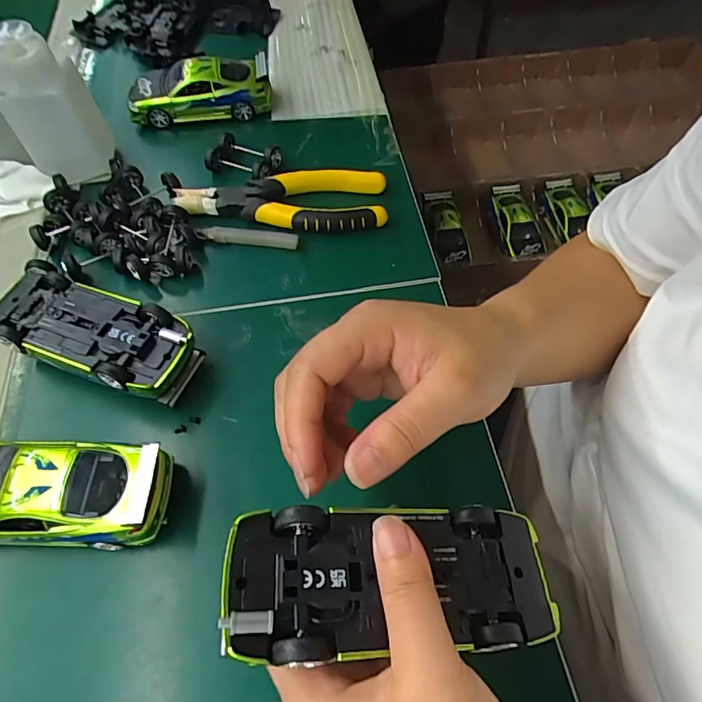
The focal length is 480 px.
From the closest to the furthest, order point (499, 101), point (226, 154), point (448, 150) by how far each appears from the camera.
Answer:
point (226, 154)
point (448, 150)
point (499, 101)

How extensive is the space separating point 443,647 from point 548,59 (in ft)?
3.09

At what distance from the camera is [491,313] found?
233 mm

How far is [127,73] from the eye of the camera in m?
0.51

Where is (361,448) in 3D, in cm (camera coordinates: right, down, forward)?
(0.4, 3.8, 18.5)

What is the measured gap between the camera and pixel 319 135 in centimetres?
44.1

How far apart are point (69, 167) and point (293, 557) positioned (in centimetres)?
36.3

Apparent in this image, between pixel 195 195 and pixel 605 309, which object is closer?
pixel 605 309

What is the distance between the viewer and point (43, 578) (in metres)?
0.25

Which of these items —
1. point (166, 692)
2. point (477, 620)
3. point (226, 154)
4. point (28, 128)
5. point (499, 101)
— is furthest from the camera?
point (499, 101)

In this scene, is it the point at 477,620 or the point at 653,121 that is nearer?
the point at 477,620

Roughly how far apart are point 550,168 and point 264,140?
55.1 centimetres

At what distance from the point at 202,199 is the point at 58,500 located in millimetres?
239

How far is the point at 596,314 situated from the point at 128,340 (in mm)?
279

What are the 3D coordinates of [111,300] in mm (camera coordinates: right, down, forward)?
(-150, -31, 302)

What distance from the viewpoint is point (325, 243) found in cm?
37.1

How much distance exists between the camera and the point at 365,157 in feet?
1.38

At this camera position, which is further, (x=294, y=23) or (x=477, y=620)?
(x=294, y=23)

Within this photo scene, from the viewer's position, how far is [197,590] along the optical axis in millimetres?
252

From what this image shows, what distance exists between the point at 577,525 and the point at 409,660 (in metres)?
0.20

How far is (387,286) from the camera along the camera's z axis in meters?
0.35

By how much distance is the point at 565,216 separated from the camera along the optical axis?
0.66m

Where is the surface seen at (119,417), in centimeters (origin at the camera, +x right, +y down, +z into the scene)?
(-14.4, 4.2, 30.2)
